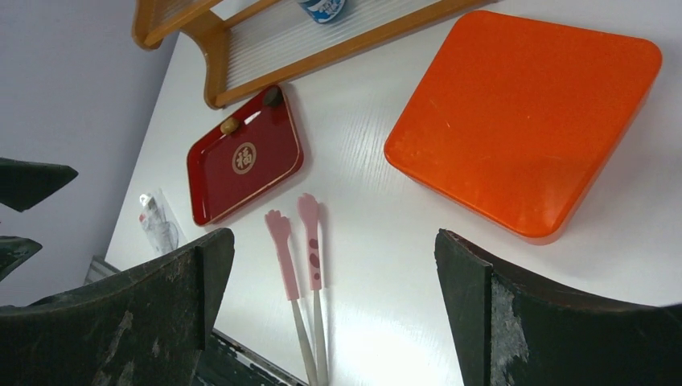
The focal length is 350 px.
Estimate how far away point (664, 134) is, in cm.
30.7
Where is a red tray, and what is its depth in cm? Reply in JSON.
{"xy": [240, 162], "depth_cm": 58.6}
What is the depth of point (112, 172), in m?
0.77
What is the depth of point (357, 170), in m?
0.47
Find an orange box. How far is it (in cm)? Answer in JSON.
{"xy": [519, 112], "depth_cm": 31.2}
